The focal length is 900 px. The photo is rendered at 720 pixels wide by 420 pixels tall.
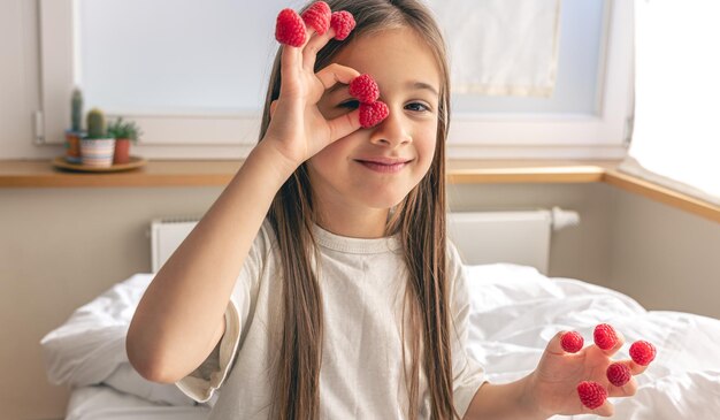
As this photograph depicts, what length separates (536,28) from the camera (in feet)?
8.39

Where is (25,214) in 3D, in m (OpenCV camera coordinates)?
(-0.84, 0.01, 2.25)

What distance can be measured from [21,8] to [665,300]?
1.80 meters

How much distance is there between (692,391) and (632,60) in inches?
61.7

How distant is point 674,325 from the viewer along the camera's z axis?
5.13 ft

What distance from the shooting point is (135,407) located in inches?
59.2

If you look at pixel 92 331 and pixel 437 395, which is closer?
pixel 437 395

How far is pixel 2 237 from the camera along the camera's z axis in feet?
7.39

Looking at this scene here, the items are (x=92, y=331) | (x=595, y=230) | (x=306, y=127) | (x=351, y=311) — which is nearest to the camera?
(x=306, y=127)

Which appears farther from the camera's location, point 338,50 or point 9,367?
point 9,367

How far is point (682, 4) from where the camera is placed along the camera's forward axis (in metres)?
2.11

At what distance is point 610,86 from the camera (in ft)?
8.73

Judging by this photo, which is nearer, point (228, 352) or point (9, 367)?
point (228, 352)

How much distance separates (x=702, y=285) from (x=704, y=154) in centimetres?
34

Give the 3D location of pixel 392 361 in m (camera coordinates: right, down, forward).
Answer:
(0.05, 0.21, 1.25)

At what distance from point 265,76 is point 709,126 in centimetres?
113

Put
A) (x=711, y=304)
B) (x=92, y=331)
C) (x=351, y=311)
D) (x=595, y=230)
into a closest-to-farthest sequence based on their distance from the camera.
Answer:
(x=351, y=311)
(x=92, y=331)
(x=711, y=304)
(x=595, y=230)

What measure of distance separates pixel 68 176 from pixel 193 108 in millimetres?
424

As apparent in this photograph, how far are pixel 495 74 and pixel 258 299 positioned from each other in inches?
61.7

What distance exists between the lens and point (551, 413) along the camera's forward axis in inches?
47.3

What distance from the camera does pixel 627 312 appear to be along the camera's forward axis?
5.80 feet

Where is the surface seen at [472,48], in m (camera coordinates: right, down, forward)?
(0.31, -0.45, 2.52)

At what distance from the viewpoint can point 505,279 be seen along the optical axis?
6.51ft
